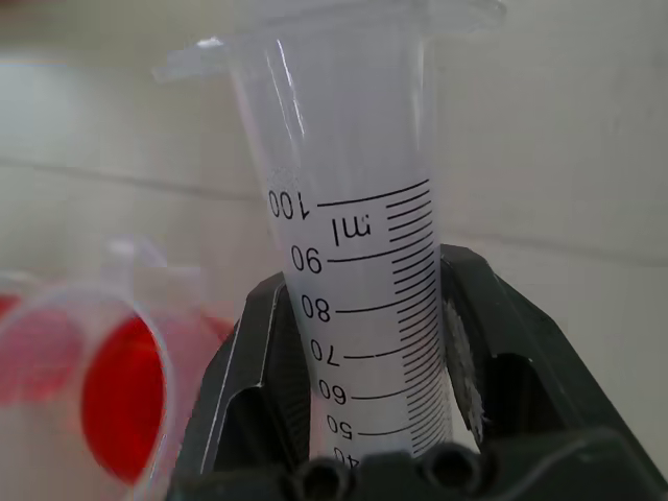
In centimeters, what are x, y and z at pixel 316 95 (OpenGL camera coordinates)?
(-0.2, 2.5, -6.6)

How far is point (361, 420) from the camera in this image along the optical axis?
3.29 inches

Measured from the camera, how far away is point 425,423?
8.7 cm

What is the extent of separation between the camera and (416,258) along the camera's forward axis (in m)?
0.073

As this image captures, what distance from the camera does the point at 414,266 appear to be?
74 mm

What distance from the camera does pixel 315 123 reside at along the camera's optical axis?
0.219 ft

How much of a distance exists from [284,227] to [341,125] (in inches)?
0.81

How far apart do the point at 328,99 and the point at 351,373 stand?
0.165 feet

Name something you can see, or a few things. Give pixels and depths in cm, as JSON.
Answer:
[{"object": "barrel", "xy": [365, 303], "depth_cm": 7.4}]

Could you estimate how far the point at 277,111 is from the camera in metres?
0.069

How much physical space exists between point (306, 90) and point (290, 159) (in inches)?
0.44

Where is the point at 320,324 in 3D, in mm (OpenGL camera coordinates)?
(-1, -14, -78)

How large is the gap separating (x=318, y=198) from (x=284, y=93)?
0.018 metres

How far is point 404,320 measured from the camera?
76 mm

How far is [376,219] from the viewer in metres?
0.069
